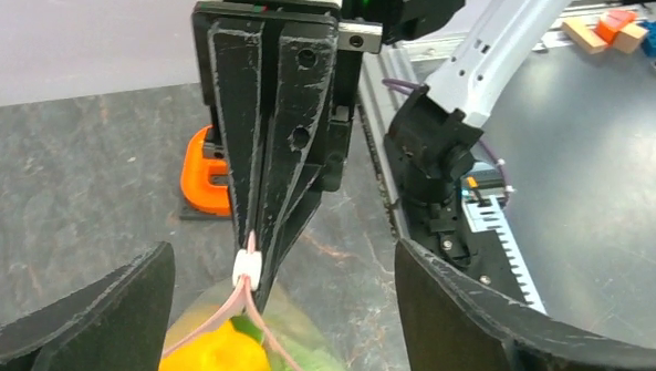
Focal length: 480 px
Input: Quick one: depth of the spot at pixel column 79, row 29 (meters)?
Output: Approximately 0.681 m.
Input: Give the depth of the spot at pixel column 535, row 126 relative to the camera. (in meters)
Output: Approximately 0.686 m.
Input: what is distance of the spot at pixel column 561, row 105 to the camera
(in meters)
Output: Approximately 0.711 m.
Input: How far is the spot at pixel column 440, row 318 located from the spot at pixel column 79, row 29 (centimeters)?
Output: Approximately 74.5 cm.
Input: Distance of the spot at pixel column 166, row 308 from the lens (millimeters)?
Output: Approximately 133 mm.
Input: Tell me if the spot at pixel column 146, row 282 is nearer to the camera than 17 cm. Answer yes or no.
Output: Yes.
